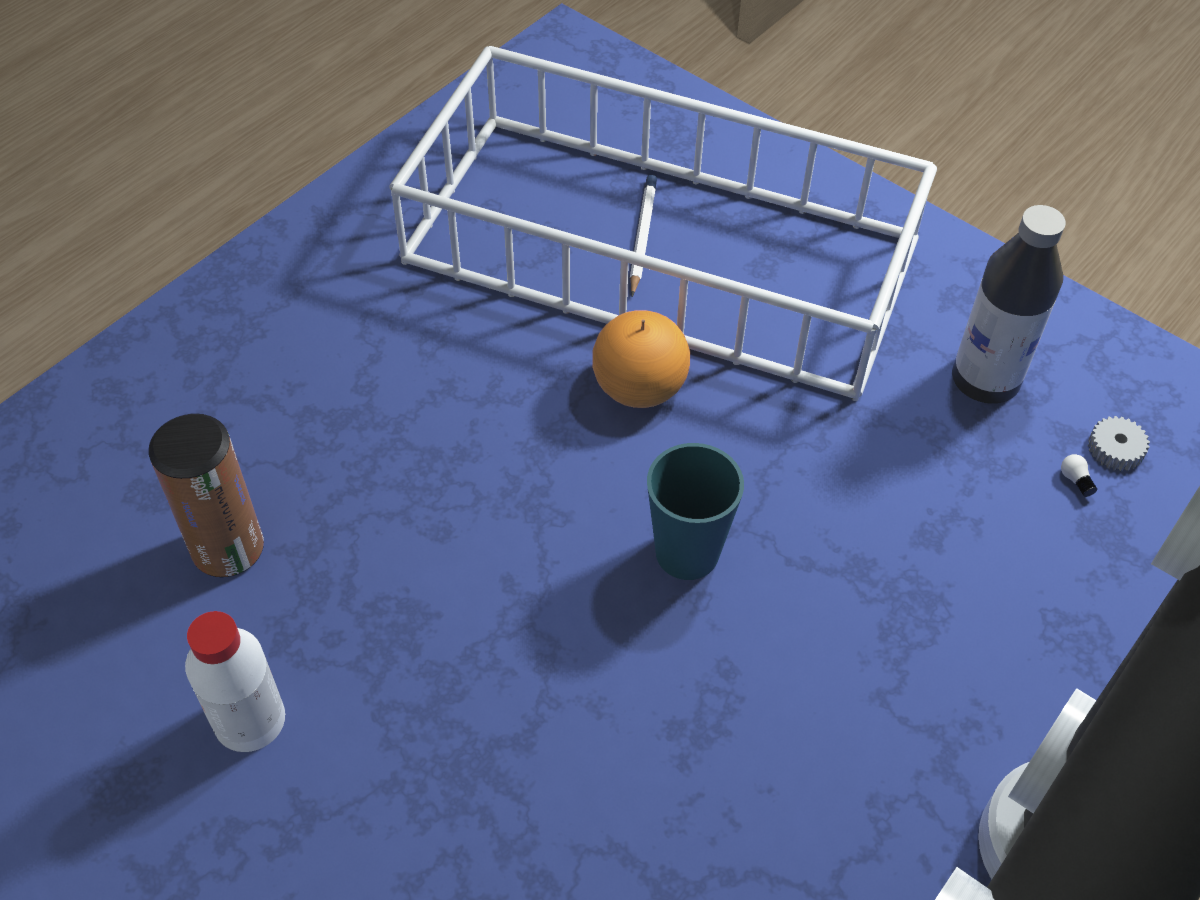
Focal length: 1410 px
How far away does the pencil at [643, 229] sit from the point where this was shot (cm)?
about 123.1cm

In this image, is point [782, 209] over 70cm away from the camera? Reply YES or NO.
YES

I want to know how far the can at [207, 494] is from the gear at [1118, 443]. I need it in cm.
about 68.1cm

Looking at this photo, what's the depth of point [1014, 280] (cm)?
about 103.1cm

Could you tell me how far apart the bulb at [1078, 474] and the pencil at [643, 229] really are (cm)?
about 41.8cm

